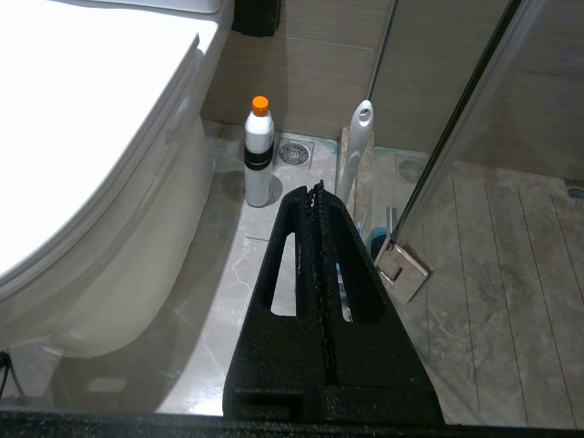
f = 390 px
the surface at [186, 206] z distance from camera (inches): 29
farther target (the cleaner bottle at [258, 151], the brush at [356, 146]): cleaner bottle
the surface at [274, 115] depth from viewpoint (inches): 39
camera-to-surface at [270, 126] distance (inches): 29
